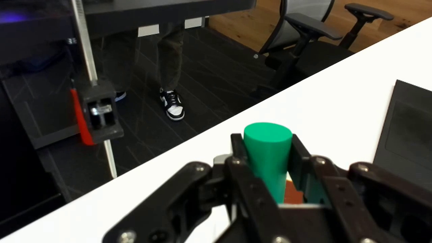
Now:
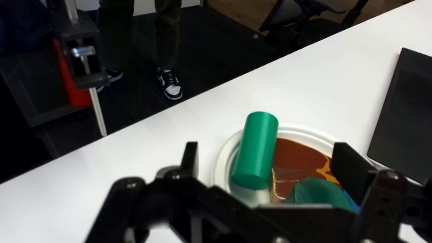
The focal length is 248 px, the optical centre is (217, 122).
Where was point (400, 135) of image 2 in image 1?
[396, 172]
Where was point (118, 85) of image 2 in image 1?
[121, 105]
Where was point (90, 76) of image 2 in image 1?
[106, 130]
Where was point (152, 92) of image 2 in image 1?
[155, 112]
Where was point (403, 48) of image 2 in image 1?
[397, 80]
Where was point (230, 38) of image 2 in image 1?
[231, 58]
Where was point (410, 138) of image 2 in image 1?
[406, 175]
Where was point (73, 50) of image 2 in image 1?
[92, 109]
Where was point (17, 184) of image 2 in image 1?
[34, 229]
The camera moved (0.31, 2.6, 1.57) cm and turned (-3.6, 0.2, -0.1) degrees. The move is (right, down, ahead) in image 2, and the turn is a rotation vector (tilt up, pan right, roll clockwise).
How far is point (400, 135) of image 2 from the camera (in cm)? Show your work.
In image 1: (396, 172)
Lens distortion: small
With the camera's turn undone = (396, 172) rotated by (3.6, -0.2, 0.1) degrees = (393, 156)
Disparity in y = 156 - 135 = 21 px
Pixels from centre = 156 - 122 = 34 px
Depth = (focal length × move down - pixels from centre × move ahead) / disparity = (248 × 2.6 - 34 × 1.57) / 21 = (644.8 - 53.38) / 21 = 591.42 / 21 = 28.2 cm
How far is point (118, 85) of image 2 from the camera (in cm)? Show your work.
In image 1: (121, 105)
Lens distortion: small
With the camera's turn undone = (121, 105) rotated by (3.6, -0.2, 0.1) degrees = (119, 89)
Disparity in y = 89 - 85 = 4 px, too small to triangulate
Depth by eye ≈ 148.5 cm
